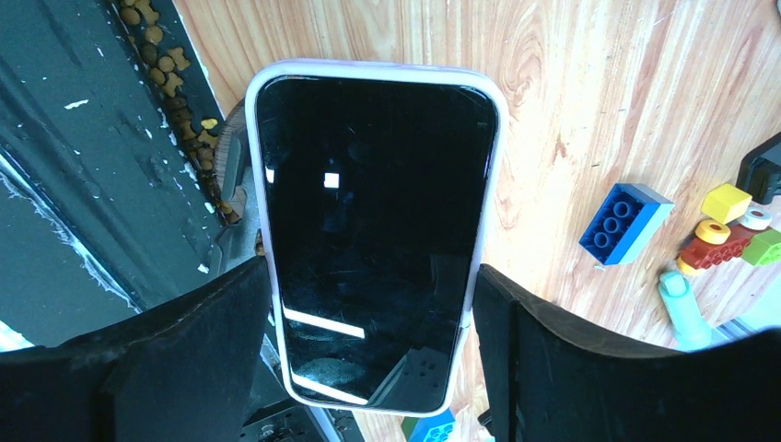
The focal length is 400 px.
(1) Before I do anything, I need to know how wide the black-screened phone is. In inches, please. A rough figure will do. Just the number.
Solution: 3
